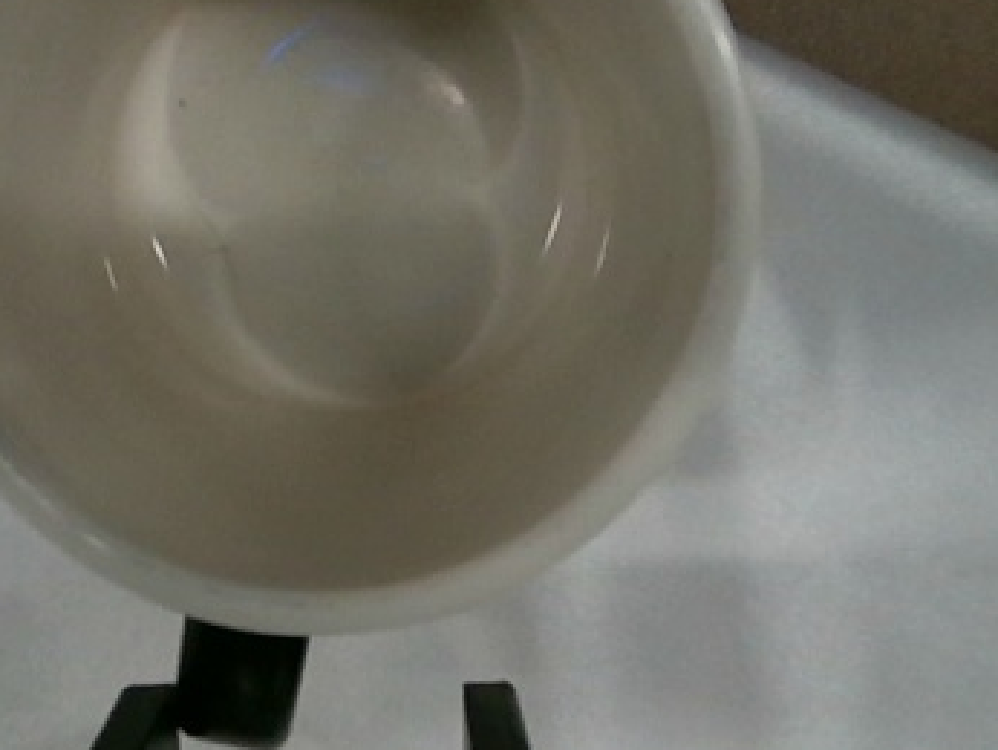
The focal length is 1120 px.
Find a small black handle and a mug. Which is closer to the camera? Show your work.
Small black handle: pixel (240, 687), depth ≈ 15.3 cm
Mug: pixel (318, 186), depth ≈ 19.9 cm
Compare the depths: 15.3 < 19.9
Closer to the camera: small black handle
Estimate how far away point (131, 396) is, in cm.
16.8
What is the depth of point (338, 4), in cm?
19.1
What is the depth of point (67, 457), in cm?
14.1
